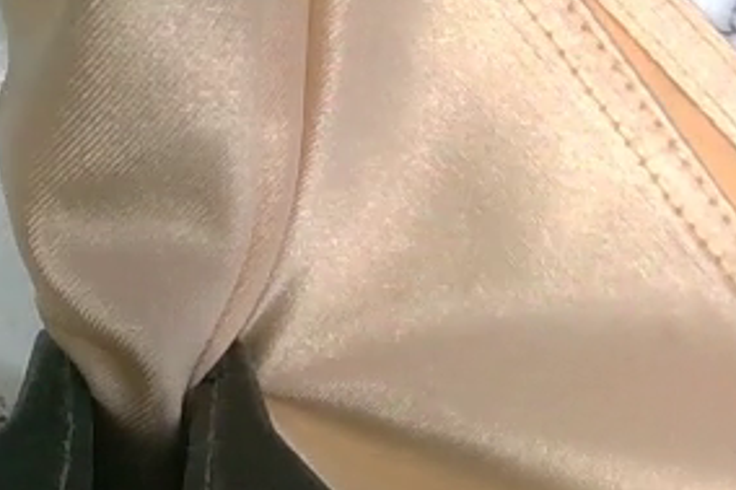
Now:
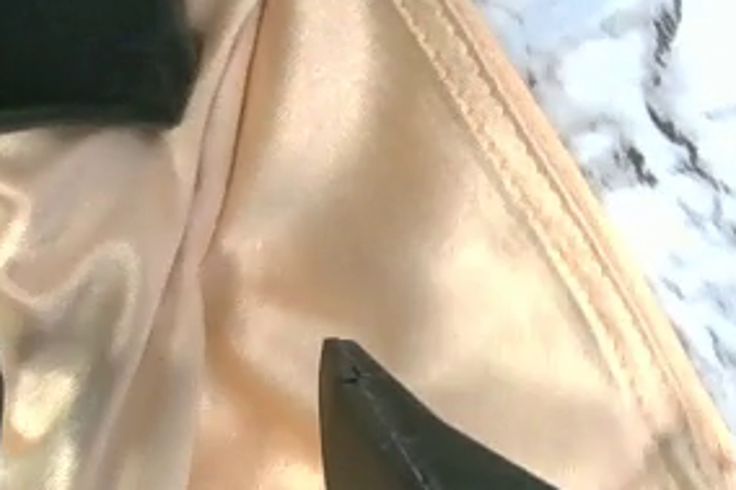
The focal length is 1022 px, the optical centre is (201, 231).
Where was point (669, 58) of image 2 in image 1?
out of view
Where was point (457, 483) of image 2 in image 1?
on the gripper
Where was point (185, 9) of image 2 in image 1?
moved
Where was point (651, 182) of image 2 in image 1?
out of view
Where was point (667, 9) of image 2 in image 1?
out of view
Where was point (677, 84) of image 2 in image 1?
out of view
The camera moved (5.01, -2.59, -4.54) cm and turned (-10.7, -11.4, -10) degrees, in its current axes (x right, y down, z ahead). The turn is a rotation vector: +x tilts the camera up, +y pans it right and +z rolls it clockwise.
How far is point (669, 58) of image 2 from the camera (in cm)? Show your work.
In image 1: out of view, so can't triangulate
Depth: about 14.6 cm
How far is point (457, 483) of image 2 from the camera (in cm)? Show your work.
In image 1: it moves with the camera, so can't triangulate
Depth: about 9.1 cm
